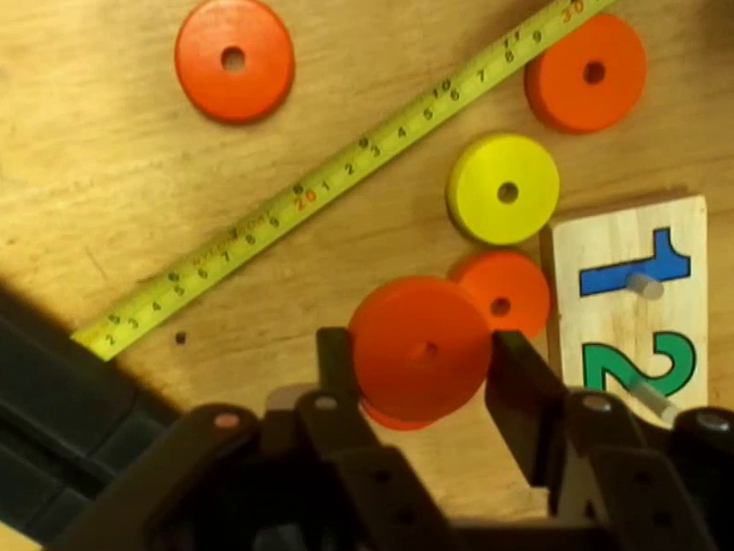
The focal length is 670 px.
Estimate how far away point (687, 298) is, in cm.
23.3
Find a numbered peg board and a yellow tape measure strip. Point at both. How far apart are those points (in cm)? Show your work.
Numbered peg board: pixel (628, 339), depth ≈ 23.6 cm
Yellow tape measure strip: pixel (192, 275), depth ≈ 22.4 cm
Difference across the image ≈ 15.4 cm
Depth difference = 23.6 − 22.4 = 1.2 cm
Total distance = √(difference across the image² + depth difference²) = √(15.4² + 1.2²) = 15.4 cm
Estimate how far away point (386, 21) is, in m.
0.211
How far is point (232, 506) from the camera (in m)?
0.116
